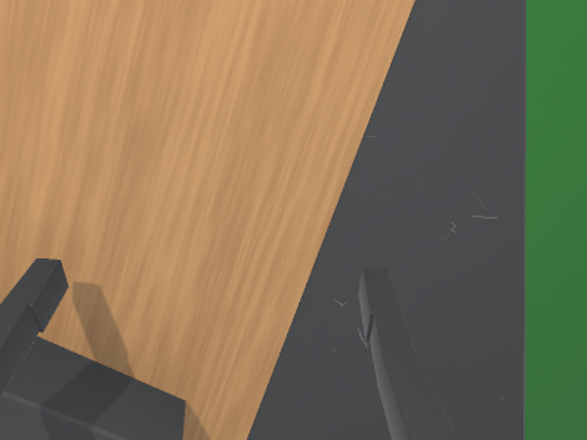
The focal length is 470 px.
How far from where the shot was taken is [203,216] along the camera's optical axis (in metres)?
0.142

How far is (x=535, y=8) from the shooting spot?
3.192 ft

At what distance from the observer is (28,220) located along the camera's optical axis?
13.5cm

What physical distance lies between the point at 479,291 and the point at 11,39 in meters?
0.166

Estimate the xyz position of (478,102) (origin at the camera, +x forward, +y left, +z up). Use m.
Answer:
(0.141, -0.057, 0.037)

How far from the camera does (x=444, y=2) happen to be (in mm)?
127

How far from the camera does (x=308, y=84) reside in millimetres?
131

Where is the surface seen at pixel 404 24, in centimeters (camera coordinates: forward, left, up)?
(12.8, -3.2, 5.6)

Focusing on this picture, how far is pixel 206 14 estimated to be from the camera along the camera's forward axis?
11.9cm

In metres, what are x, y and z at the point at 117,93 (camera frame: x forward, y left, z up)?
(0.124, 0.048, 0.035)

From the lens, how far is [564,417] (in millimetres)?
1504

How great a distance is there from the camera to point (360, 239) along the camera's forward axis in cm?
15.5

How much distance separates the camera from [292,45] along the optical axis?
0.411 feet
